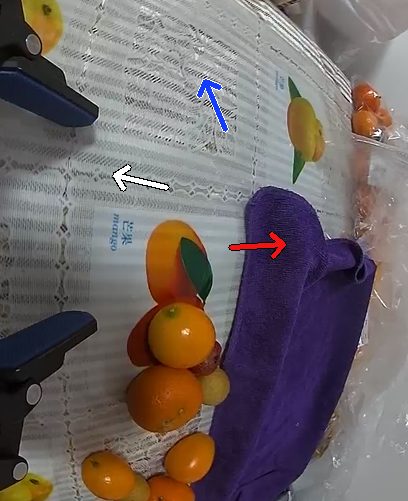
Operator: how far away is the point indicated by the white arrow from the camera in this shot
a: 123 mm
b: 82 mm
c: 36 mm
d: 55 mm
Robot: a
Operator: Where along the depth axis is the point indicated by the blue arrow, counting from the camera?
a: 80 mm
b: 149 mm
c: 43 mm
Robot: b
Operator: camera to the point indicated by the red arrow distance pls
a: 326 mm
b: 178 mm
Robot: b
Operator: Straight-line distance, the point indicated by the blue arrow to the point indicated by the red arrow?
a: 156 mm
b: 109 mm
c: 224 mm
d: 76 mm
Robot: b
